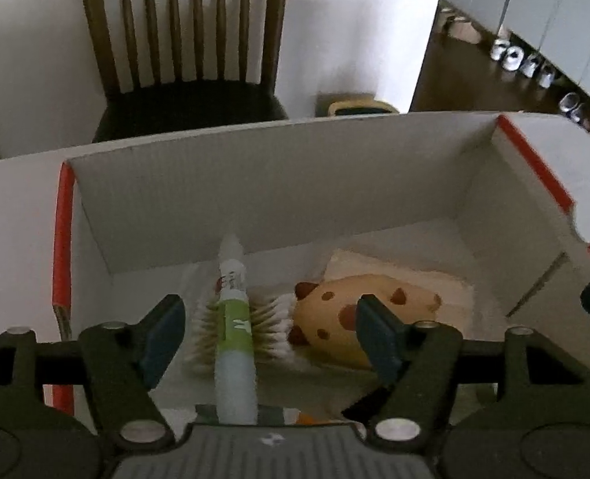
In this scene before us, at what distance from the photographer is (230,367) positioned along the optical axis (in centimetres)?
19.2

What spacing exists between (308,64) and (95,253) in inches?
40.53

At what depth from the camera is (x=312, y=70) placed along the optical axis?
1.147 metres

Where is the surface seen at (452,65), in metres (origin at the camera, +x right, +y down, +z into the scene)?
(0.875, -0.931, 2.120)

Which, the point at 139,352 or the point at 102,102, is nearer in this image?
the point at 139,352

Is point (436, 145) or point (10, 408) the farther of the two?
point (436, 145)

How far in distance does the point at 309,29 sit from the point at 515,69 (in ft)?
5.643

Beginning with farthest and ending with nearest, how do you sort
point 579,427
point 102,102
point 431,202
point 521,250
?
point 102,102
point 431,202
point 521,250
point 579,427

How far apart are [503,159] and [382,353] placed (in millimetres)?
215

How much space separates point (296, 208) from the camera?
279 mm

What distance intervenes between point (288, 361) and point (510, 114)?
1.357 feet

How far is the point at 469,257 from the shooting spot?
322 mm

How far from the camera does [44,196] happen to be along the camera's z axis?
1.046 feet

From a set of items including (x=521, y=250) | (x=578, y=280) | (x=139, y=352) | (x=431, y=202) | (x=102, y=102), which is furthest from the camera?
(x=102, y=102)

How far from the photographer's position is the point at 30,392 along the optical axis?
0.211 ft

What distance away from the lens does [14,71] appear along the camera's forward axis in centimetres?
82.6

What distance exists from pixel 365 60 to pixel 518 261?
3.447ft

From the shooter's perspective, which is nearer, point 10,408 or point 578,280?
point 10,408

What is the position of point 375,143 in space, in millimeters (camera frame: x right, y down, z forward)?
(49, -57, 254)

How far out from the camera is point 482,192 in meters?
0.301

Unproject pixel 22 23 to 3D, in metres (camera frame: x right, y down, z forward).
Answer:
(-0.616, -0.478, 0.746)

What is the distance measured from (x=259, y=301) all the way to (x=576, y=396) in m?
0.193

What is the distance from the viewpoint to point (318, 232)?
0.307 metres
